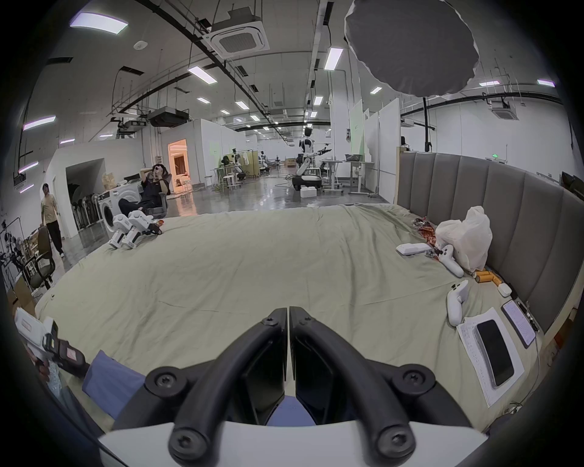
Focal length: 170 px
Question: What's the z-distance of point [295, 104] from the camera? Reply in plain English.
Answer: The distance from the camera to point [295, 104] comes out to 5.97 meters.

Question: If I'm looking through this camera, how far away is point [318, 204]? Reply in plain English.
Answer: Along the camera's viewing axis, point [318, 204] is 2.93 meters out.

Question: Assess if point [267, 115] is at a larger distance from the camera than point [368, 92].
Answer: Yes.

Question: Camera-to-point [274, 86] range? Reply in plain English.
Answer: The distance from the camera to point [274, 86] comes out to 5.25 meters.

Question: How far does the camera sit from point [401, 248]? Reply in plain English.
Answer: From the viewpoint of this photo, point [401, 248] is 0.49 meters away.

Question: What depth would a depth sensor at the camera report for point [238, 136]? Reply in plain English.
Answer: Measured from the camera, point [238, 136] is 6.22 meters away.

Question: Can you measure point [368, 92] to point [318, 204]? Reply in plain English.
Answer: Straight-line distance, point [368, 92] to point [318, 204]: 5.62 meters.

